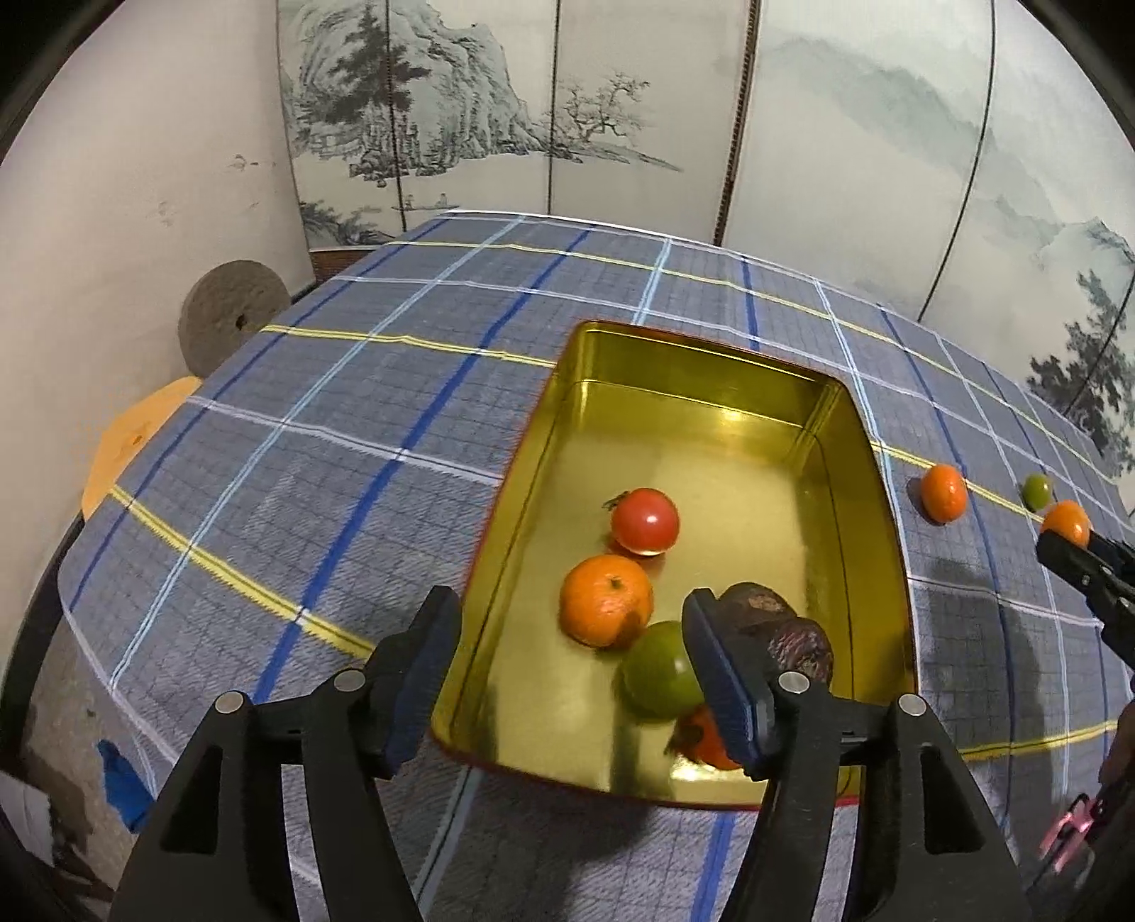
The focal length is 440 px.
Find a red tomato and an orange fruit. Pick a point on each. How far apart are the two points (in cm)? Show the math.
Red tomato: pixel (644, 516), depth ≈ 19.0 cm
Orange fruit: pixel (608, 593), depth ≈ 16.2 cm
Difference in the image plane ≈ 3.3 cm
Depth difference = 19.0 - 16.2 = 2.8 cm
Total distance = √(difference in the image plane² + depth difference²) = √(3.3² + 2.8²) = 4.3 cm
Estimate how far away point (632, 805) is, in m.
0.133
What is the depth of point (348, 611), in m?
0.179
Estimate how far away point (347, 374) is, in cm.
29.0
